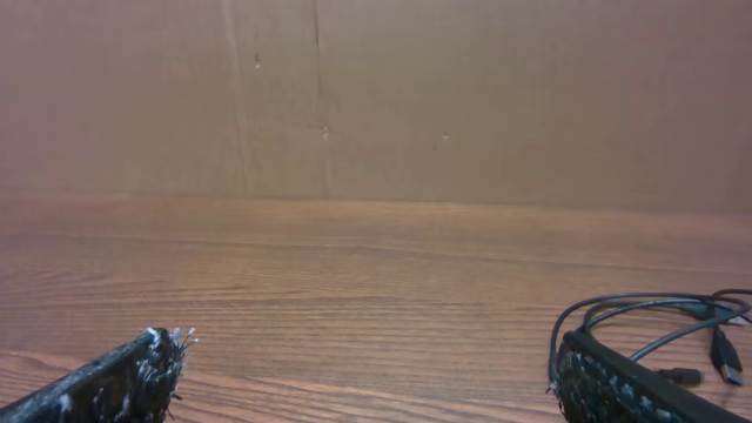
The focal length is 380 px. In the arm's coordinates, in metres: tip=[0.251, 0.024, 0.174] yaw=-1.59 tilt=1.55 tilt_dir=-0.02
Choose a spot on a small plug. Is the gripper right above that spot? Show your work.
Small plug: at (724, 356)
Where the gripper would land: below the image
Error right in the image ~ 0.288 m
Error up in the image ~ 0.164 m
Image right, in the arm's axes = (cos(yaw), sin(yaw)) = (cos(-1.59), sin(-1.59)) = (-0.019, -1.000)
Image up, in the arm's axes = (-sin(yaw), cos(yaw)) = (1.000, -0.019)
Move = error right * image right + error up * image up = 0.288 * (-0.019, -1.000) + 0.164 * (1.000, -0.019) = (0.159, -0.291) m
Target = tip + move = (0.251, 0.024) + (0.159, -0.291) = (0.410, -0.267) m
Distance to move = sqrt(0.159**2 + (-0.291)**2) = 0.332 m
Lined up (within 0.02 m)? 0.332 >= 0.02, so no
